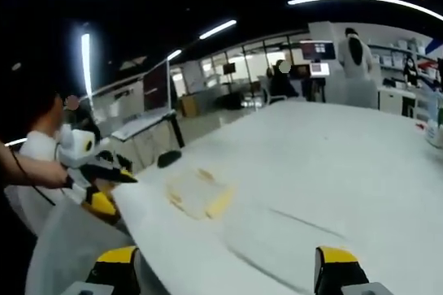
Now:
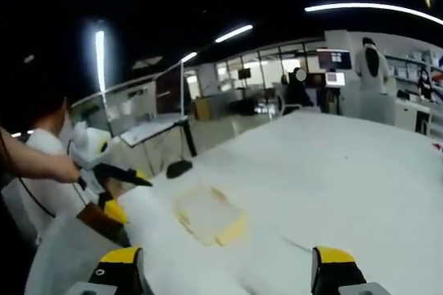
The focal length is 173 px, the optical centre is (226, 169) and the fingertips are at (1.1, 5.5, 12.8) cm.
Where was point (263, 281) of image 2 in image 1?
[252, 247]
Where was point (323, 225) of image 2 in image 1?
[307, 197]
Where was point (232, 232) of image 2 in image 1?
[221, 206]
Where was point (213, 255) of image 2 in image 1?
[203, 227]
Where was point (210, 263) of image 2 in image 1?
[202, 234]
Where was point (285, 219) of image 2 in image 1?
[270, 192]
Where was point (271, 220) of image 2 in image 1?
[257, 194]
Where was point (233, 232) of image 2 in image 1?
[222, 205]
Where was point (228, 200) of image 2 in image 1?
[215, 179]
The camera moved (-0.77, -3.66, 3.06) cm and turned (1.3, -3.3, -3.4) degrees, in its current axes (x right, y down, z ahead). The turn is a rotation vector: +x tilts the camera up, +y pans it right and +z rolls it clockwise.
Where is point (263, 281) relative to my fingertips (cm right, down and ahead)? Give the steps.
In image 1: (252, 247)
Lens distortion: too large to triangulate
Depth by eye ≈ 21.0 cm
Right of the camera ≈ 5.5 cm
Down from the camera ≈ 16.5 cm
Offset = (right, down, depth) − fingertips = (5.5, 16.5, 21.0) − (1.1, 5.5, 12.8) = (4.4, 11.0, 8.2) cm
Would the fingertips close on that exact spot? no
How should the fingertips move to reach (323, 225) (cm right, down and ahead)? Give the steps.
In image 1: (307, 197)
Lens distortion: too large to triangulate
Depth by eye ≈ 27.3 cm
Right of the camera ≈ 18.1 cm
Down from the camera ≈ 10.5 cm
Offset = (right, down, depth) − fingertips = (18.1, 10.5, 27.3) − (1.1, 5.5, 12.8) = (17.0, 5.0, 14.5) cm
Would the fingertips close on that exact spot? no
